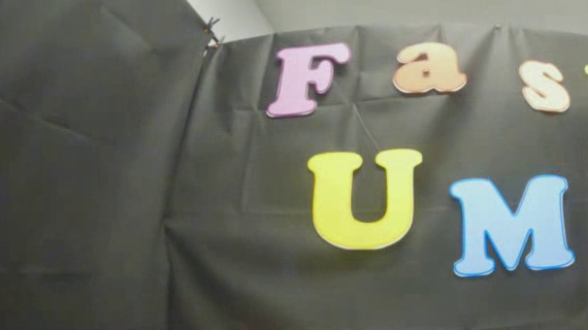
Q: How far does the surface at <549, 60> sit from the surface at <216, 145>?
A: About 134 centimetres.
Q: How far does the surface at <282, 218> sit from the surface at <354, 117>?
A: About 45 centimetres.
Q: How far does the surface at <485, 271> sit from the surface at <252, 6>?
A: About 312 centimetres.
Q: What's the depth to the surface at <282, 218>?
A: About 102 centimetres.
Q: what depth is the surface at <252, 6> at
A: About 286 centimetres.
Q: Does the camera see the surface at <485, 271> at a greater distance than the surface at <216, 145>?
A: No.
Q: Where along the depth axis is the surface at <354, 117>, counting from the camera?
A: About 111 centimetres.
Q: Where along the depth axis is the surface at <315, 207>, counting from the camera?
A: About 100 centimetres.
